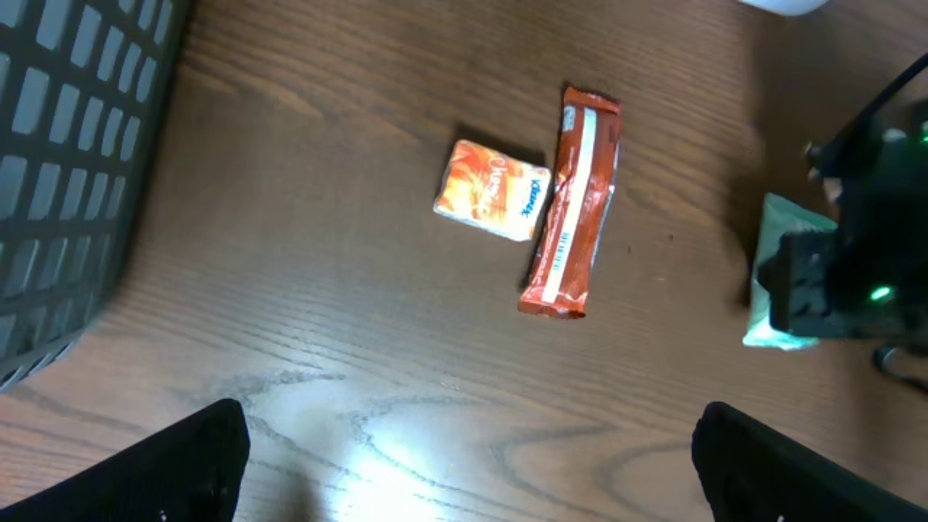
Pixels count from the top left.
Query: Which of the teal packet near (788, 218) and the orange packet near (556, 292) is closer to the fingertips of the robot arm?
Result: orange packet
